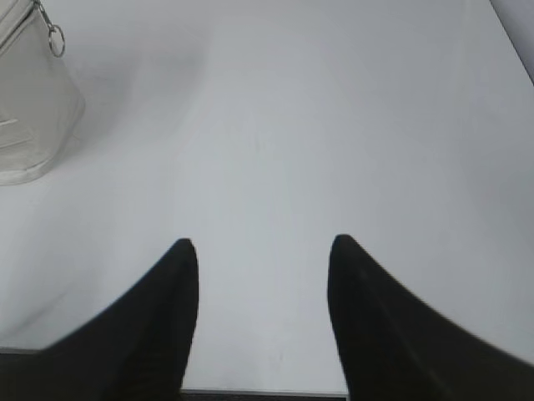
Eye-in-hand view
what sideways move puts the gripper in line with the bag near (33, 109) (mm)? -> It's 207 mm left.
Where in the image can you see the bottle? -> I can't spot any bottle.
